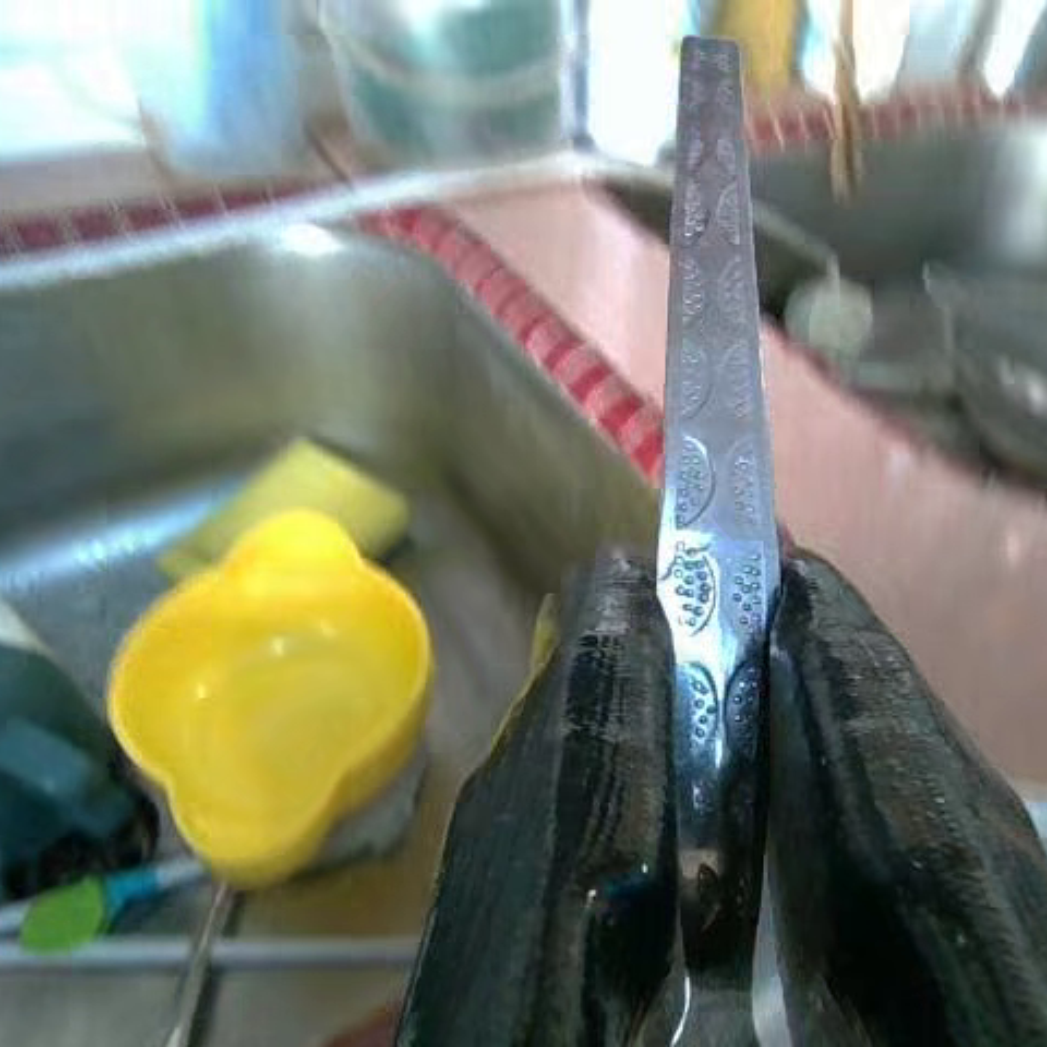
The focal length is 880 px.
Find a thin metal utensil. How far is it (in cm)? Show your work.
Location: (720, 546)
Endpoints: (659, 539), (777, 539)
Apparent size = 777 - 659 = 118 px
Physical size ≈ 1.2 cm
Depth = focal length · physical size / apparent size = 880 · 1.2 / 118 = 8.9 cm
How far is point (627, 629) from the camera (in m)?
0.078
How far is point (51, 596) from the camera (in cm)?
37.5
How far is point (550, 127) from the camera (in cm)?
38.5
